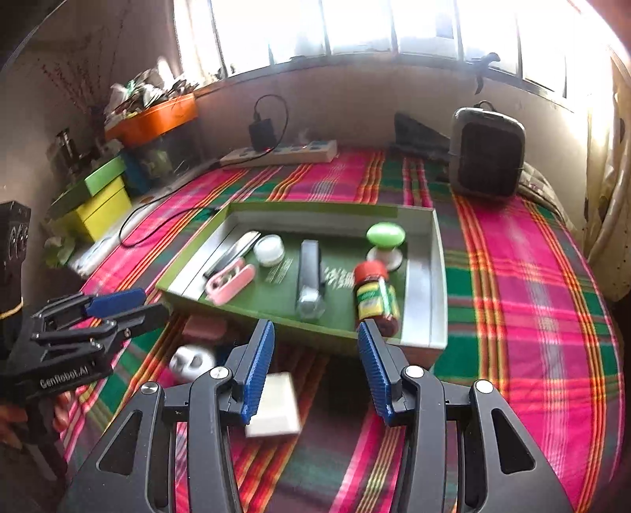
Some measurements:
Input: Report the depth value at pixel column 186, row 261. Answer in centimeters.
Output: The depth is 22.9 cm.
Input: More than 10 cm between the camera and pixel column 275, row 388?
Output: Yes.
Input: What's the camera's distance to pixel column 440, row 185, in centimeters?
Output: Pixel column 440, row 185 sits about 33.1 cm away.
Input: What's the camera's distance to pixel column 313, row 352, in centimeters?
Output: The camera is 17.0 cm from pixel column 313, row 352.
